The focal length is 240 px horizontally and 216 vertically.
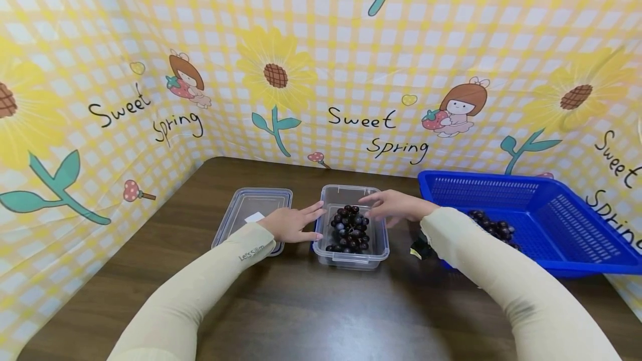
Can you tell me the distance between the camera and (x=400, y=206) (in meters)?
0.41

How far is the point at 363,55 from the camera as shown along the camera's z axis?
457mm

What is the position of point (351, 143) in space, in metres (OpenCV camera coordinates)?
(0.054, -0.108, 0.644)

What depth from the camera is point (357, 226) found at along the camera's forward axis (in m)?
0.52

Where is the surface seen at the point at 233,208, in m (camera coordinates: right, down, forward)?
(-0.238, 0.074, 0.593)

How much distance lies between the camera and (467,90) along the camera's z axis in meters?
0.51

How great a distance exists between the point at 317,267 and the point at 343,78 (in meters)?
0.43

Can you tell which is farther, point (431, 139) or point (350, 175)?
point (350, 175)

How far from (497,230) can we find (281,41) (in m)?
0.61

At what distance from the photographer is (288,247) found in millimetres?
524

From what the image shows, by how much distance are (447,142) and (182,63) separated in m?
0.65

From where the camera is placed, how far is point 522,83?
0.48 meters

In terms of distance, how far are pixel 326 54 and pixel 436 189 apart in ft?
1.40

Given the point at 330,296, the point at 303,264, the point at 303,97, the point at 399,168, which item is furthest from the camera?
the point at 399,168

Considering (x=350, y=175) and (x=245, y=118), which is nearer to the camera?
(x=245, y=118)

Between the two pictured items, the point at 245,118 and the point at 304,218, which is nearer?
the point at 304,218

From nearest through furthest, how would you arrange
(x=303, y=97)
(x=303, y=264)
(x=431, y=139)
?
1. (x=303, y=264)
2. (x=303, y=97)
3. (x=431, y=139)

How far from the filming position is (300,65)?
493mm

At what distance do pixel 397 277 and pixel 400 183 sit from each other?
1.056ft

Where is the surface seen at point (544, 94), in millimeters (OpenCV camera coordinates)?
(437, -195, 502)

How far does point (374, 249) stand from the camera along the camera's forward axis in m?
0.53

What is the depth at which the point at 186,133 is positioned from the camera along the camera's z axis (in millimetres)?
701

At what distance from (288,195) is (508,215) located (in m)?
0.58
